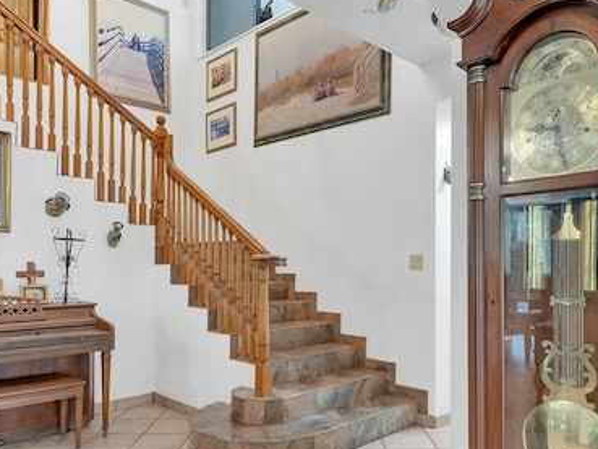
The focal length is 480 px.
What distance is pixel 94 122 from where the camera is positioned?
482 cm

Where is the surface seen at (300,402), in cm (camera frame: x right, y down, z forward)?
(1, 127, 333)

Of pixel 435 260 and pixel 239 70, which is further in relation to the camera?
pixel 239 70

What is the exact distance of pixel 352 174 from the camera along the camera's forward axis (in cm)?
441

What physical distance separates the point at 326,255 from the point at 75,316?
87.7 inches

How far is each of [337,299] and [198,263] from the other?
1.33 meters

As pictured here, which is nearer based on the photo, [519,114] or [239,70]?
[519,114]

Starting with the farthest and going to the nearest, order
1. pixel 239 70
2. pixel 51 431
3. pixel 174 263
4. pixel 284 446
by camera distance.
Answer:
pixel 239 70
pixel 174 263
pixel 51 431
pixel 284 446

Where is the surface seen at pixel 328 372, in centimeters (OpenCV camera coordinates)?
(24, 124, 393)

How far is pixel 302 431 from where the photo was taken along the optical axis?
3028mm

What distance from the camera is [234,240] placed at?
146 inches

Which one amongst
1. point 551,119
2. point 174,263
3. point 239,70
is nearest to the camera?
point 551,119

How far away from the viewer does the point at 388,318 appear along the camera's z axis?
4002 millimetres

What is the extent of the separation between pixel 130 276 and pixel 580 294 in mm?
3919

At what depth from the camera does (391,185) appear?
13.4 ft

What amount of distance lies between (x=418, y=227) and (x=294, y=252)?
4.89 ft

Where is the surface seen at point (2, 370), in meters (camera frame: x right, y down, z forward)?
(-2.12, 1.05, 3.36)

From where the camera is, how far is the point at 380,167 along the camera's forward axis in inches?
165

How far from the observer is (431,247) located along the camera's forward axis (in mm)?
3749

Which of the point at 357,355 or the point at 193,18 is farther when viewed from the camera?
the point at 193,18

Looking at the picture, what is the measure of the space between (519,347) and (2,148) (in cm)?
403

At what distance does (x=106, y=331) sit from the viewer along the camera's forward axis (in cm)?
358

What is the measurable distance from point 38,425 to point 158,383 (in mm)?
1103
